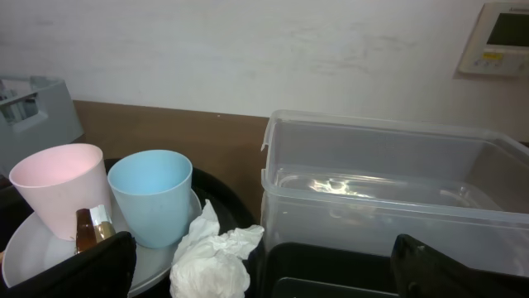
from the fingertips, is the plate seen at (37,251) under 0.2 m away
no
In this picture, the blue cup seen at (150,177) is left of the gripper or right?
left
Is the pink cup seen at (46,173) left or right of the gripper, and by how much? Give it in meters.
left 0.226 m
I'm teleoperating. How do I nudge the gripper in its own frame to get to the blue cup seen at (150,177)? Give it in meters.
left 0.124 m / down 0.080 m / forward 0.181 m
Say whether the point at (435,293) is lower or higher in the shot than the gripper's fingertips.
lower
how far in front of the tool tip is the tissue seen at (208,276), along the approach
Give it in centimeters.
about 8.5 cm
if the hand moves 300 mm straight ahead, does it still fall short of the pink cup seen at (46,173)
no
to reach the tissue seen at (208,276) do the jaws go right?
no
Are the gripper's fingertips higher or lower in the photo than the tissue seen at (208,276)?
higher
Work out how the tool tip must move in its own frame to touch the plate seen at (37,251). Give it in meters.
left 0.228 m / down 0.135 m / forward 0.128 m
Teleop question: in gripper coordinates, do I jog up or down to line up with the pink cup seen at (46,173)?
down
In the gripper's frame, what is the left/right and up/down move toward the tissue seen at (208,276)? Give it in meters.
left 0.045 m / down 0.116 m
